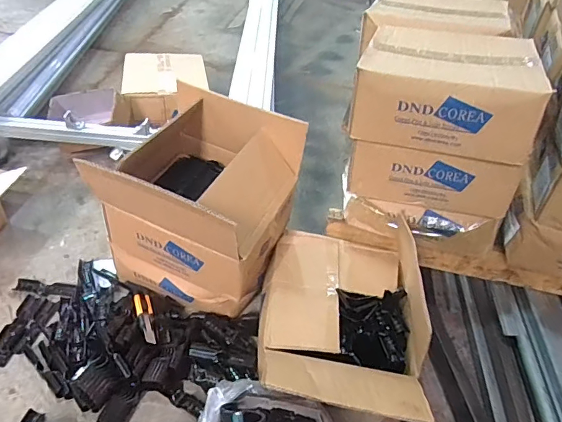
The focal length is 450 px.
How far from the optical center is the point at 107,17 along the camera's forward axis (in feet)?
6.796

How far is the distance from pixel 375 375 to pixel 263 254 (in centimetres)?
30.7

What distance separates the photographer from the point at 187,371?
864 mm

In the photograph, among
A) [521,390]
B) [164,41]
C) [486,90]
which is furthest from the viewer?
[164,41]

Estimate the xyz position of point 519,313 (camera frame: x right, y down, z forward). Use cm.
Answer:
(52.4, 22.6, 98.5)

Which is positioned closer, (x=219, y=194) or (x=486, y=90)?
(x=486, y=90)

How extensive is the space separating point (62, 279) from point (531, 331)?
3.418 feet

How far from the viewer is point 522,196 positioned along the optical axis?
36.82 inches

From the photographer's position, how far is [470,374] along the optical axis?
934mm

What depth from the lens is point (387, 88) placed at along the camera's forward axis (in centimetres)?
75.9

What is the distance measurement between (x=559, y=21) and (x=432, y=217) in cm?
56.8

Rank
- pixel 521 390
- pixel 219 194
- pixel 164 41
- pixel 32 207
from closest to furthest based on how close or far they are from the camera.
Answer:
pixel 219 194 → pixel 521 390 → pixel 32 207 → pixel 164 41

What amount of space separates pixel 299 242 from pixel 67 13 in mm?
1450

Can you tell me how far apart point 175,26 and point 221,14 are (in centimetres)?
29.5

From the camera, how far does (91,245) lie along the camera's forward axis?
1.113 meters

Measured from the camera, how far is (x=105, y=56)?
1833mm

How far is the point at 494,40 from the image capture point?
2.929 feet

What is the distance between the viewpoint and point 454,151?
796mm

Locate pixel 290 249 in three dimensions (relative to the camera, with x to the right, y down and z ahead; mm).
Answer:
(21, 85, 997)

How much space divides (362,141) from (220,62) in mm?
1286

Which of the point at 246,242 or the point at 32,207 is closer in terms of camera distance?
the point at 246,242

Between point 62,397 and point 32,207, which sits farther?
point 32,207

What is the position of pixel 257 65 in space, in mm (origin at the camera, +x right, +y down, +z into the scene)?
(-80, -490, 1509)
